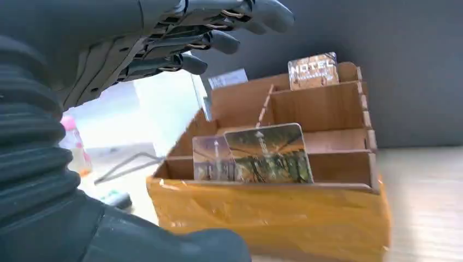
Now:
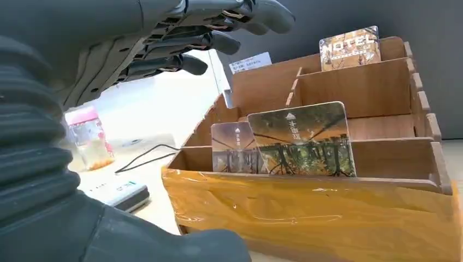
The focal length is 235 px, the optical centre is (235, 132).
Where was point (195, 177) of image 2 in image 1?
[178, 185]
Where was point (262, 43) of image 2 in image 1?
[238, 61]
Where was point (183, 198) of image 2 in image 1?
[166, 205]
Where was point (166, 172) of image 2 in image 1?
[151, 181]
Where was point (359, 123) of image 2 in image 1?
[322, 135]
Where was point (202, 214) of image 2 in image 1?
[184, 220]
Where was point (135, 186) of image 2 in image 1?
[118, 195]
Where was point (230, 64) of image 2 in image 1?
[209, 79]
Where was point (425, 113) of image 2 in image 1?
[367, 129]
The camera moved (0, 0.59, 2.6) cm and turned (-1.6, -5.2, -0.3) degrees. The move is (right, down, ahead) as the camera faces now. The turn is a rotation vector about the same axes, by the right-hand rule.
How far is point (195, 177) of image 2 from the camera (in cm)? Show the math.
In image 1: (178, 185)
Lens distortion: small
With the camera's turn undone = (178, 185) rotated by (1.6, 5.2, 0.3) degrees = (200, 177)
Disparity in x = 200 − 195 = 5 px, too small to triangulate
Estimated depth ≈ 18.5 cm
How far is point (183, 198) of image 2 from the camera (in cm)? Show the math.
In image 1: (166, 205)
Lens distortion: small
With the camera's turn undone = (166, 205) rotated by (1.6, 5.2, 0.3) degrees = (189, 196)
Disparity in x = 189 − 183 = 6 px, too small to triangulate
Estimated depth ≈ 20.2 cm
